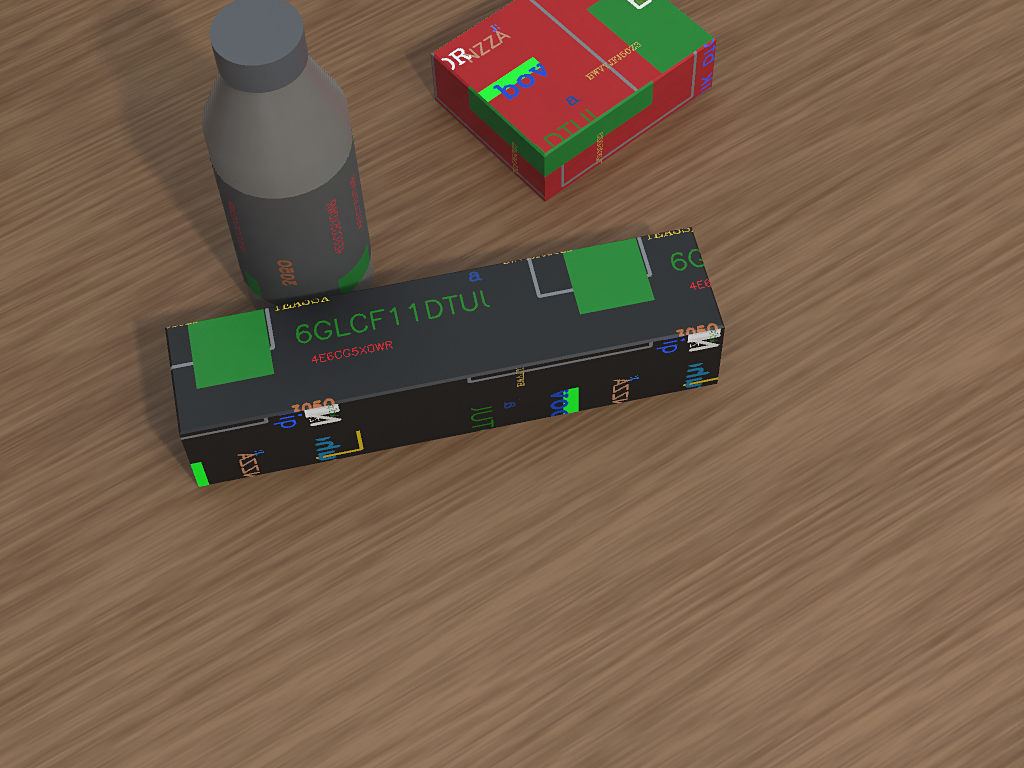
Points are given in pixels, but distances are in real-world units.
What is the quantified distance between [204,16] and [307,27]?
0.045 metres

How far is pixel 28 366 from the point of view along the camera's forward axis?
0.671 m

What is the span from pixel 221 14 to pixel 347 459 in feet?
0.545

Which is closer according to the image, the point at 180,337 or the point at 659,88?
the point at 180,337

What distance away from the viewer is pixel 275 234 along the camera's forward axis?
62.4 cm

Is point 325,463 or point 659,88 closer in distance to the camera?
point 325,463

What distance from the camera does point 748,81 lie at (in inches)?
28.90

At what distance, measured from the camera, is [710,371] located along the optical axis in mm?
649

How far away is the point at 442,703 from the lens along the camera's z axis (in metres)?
0.597

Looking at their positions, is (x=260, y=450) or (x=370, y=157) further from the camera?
(x=370, y=157)

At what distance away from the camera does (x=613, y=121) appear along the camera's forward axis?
697 millimetres

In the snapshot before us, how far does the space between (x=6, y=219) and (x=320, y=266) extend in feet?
0.485

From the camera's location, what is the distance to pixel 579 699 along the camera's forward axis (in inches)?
23.48

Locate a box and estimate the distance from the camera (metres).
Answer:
(444, 356), 0.622 metres

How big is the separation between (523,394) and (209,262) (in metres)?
0.144

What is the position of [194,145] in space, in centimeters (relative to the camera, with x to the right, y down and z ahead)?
(-12.9, -9.7, 72.5)

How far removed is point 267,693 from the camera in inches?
23.65

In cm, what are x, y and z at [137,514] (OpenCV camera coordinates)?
(-13.3, 4.7, 63.7)
